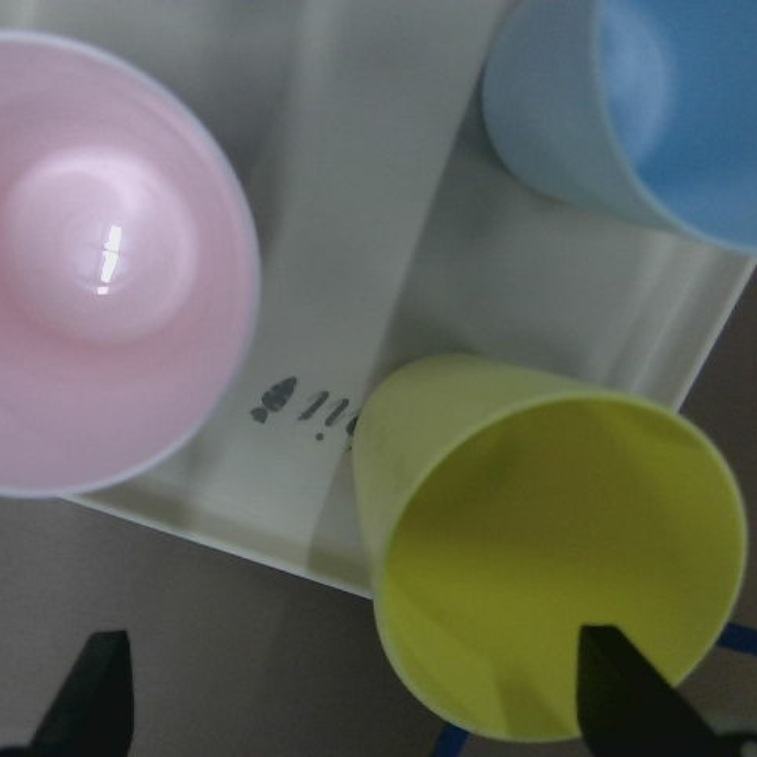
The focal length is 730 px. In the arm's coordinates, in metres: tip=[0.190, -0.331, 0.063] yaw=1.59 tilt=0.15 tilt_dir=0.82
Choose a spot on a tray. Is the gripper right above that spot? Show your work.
Tray: pixel (406, 251)
Where the gripper would land: (310, 520)
Offset right in the image ≈ 0.028 m
Offset up in the image ≈ 0.081 m
Image right, in the arm's axes = (cos(yaw), sin(yaw)) = (cos(1.59), sin(1.59)) = (-0.019, 1.000)
Image up, in the arm's axes = (-sin(yaw), cos(yaw)) = (-1.000, -0.019)
Move = offset right · image right + offset up · image up = 0.028 · (-0.019, 1.000) + 0.081 · (-1.000, -0.019) = (-0.082, 0.026) m
Target = tip + move = (0.190, -0.331) + (-0.082, 0.026) = (0.108, -0.305) m
Distance to move = √((-0.082)² + 0.026²) = 0.086 m
Lined up (within 0.02 m)? 0.086 ≥ 0.02, so no
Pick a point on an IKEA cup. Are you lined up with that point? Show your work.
IKEA cup: pixel (535, 505)
Where the gripper would land: (310, 520)
Offset right in the image ≈ 0.061 m
Offset up in the image ≈ 0.011 m
Image right, in the arm's axes = (cos(yaw), sin(yaw)) = (cos(1.59), sin(1.59)) = (-0.019, 1.000)
Image up, in the arm's axes = (-sin(yaw), cos(yaw)) = (-1.000, -0.019)
Move = offset right · image right + offset up · image up = 0.061 · (-0.019, 1.000) + 0.011 · (-1.000, -0.019) = (-0.012, 0.061) m
Target = tip + move = (0.190, -0.331) + (-0.012, 0.061) = (0.178, -0.270) m
Distance to move = √((-0.012)² + 0.061²) = 0.062 m
Lined up (within 0.02 m)? 0.062 ≥ 0.02, so no
